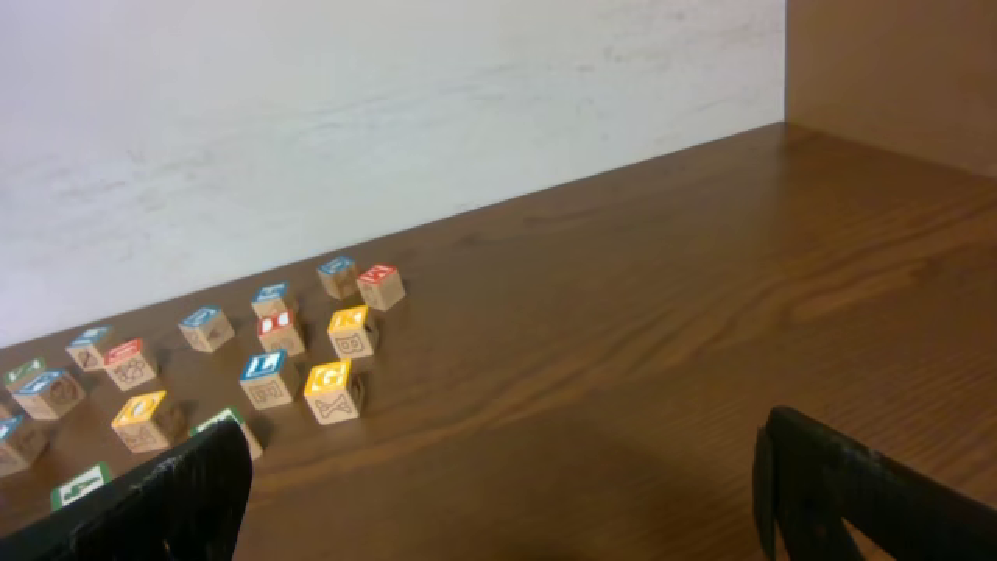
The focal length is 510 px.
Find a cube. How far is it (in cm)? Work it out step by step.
Pixel: (334, 390)
Edge pixels: (327, 363), (340, 421)
Apparent size = √((340 - 327)² + (421 - 363)²) = 59 px
Physical size ≈ 4.1 cm
Distance from the camera = focal length · physical size / apparent size = 510 · 4.1 / 59 = 35.4 cm
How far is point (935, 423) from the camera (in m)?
0.27
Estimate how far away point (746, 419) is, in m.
0.29
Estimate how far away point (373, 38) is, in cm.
52.0
